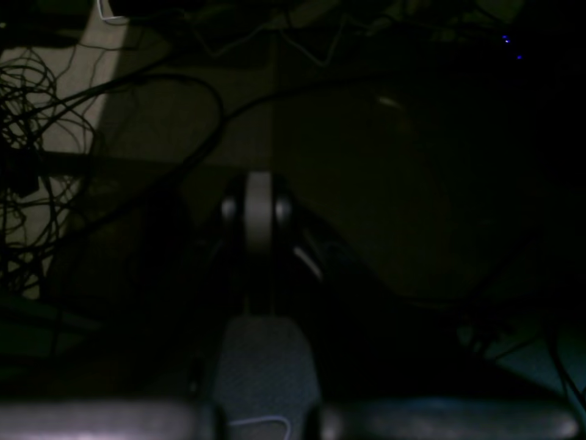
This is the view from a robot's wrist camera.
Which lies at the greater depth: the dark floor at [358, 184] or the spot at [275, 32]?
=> the spot at [275, 32]
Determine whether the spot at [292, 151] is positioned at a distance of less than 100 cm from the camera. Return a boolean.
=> true
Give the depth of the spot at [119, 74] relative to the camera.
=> 92.1 cm
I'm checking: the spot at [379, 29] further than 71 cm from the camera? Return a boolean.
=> true
